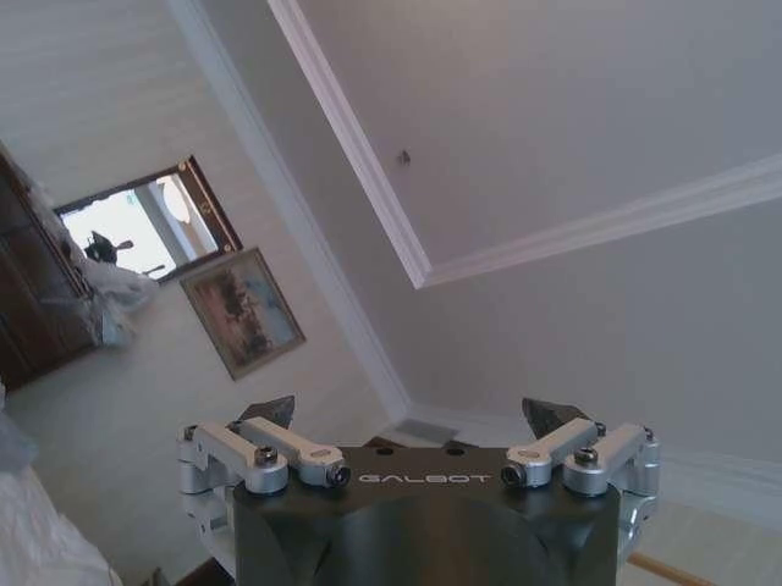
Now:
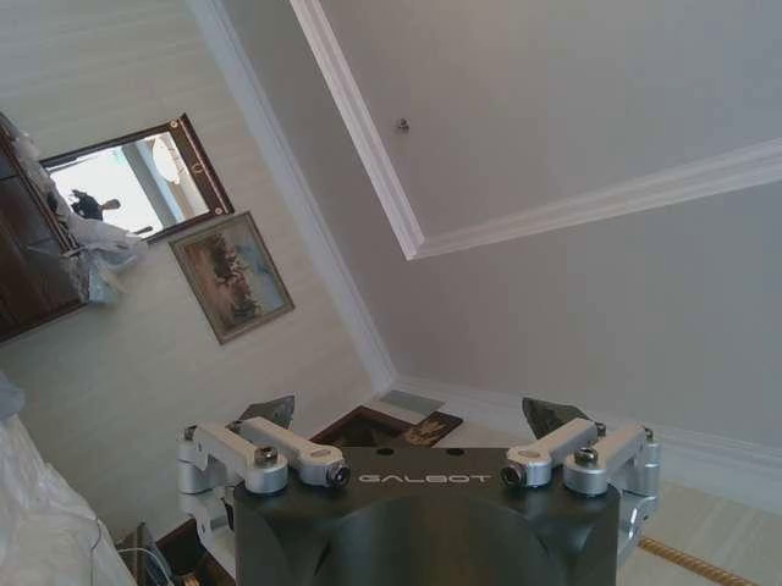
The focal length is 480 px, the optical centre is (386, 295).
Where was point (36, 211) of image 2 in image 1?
[50, 258]
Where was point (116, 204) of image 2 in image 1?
[130, 244]
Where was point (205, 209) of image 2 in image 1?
[215, 246]
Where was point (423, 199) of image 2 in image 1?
[428, 228]
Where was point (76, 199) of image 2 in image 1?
[92, 241]
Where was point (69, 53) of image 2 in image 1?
[81, 105]
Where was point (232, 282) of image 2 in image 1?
[243, 318]
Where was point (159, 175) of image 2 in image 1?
[170, 215]
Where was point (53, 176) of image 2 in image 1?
[67, 223]
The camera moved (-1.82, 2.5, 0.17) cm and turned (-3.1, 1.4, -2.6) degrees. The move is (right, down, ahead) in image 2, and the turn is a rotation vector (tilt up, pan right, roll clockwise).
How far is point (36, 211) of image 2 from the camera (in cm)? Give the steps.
In image 1: (50, 258)
Lens distortion: small
With the camera's turn undone = (50, 258) rotated by (3.1, -1.4, 2.6) degrees = (33, 215)
Parallax in y = 215 - 211 = 4 px, too small to triangulate
Depth ~ 252.4 cm
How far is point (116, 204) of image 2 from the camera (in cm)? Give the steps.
In image 1: (130, 244)
Lens distortion: small
With the camera's turn undone = (130, 244) rotated by (3.1, -1.4, 2.6) degrees = (116, 205)
Parallax in y = 205 - 204 = 1 px, too small to triangulate
Depth ~ 308.5 cm
